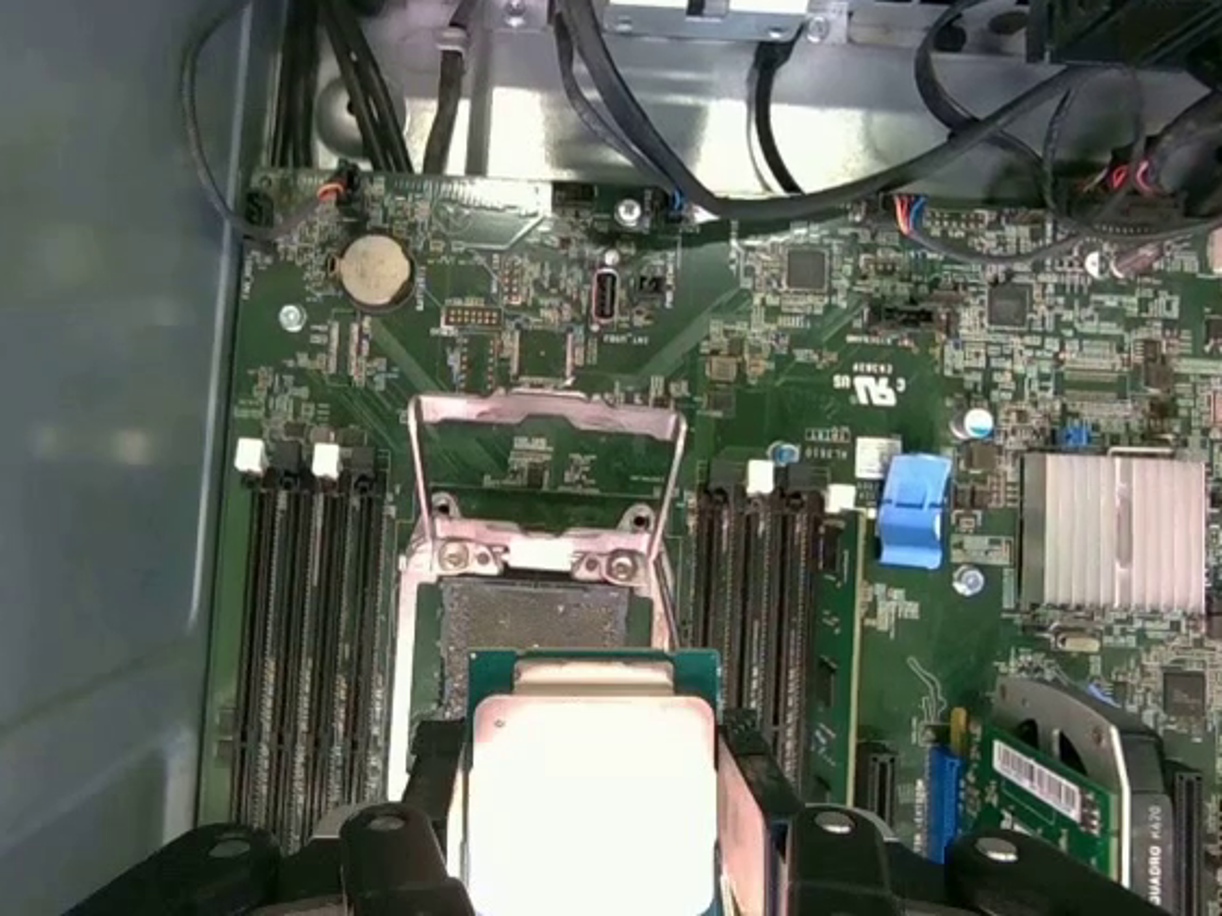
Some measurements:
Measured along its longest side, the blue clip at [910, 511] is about 3.1 cm.
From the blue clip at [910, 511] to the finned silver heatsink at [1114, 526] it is 5.5 cm.
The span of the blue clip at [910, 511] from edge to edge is 1.8 cm.
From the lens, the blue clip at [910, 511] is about 23.7 cm away.
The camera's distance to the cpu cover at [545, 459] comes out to 24.3 cm.
